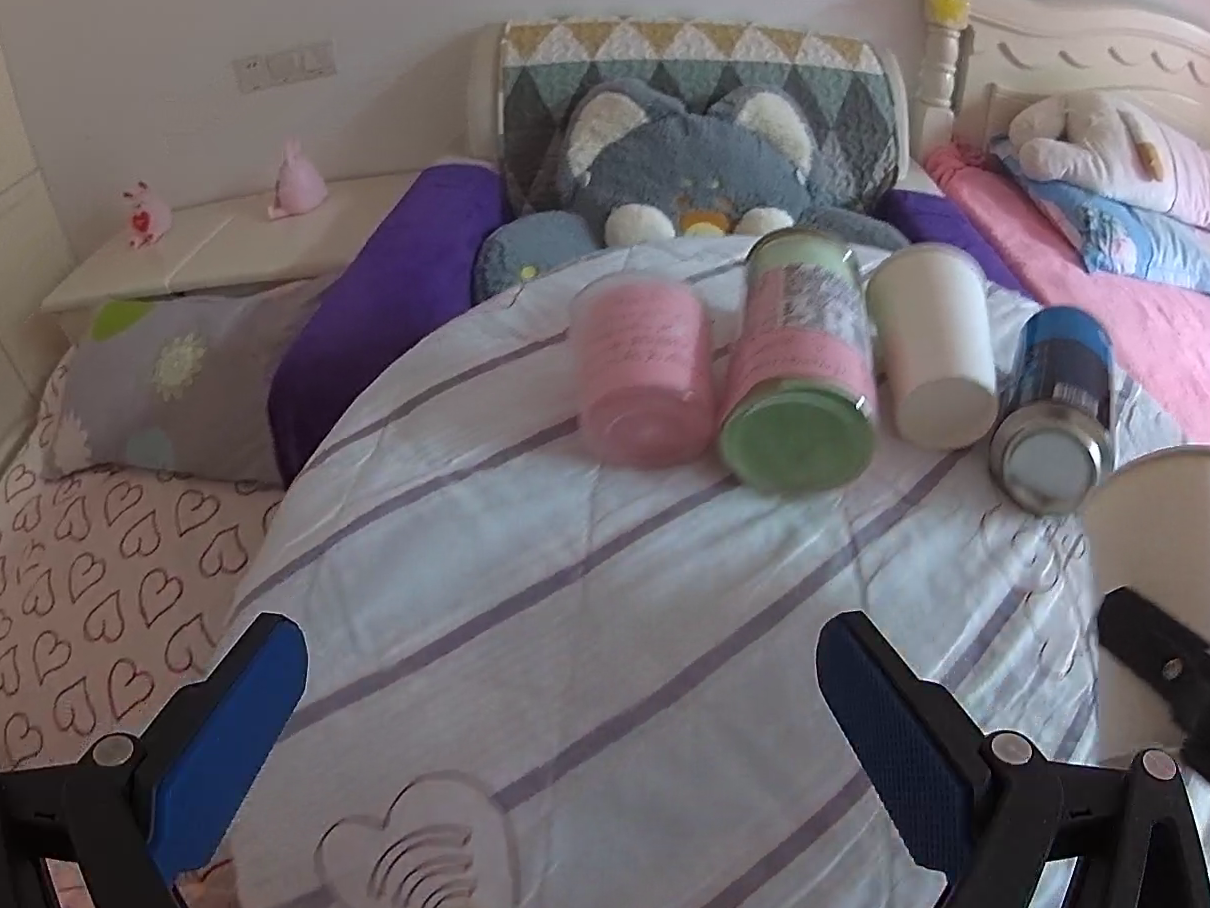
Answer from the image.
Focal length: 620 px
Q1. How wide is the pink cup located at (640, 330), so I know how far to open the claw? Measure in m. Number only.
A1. 0.055

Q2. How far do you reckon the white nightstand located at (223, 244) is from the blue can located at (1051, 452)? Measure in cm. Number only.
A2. 130.7

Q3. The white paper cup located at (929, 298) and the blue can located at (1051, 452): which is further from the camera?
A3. white paper cup

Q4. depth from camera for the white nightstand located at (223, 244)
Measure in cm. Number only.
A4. 107.3

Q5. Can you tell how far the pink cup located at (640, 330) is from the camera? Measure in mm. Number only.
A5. 249

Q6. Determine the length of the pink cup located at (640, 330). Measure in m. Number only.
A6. 0.084

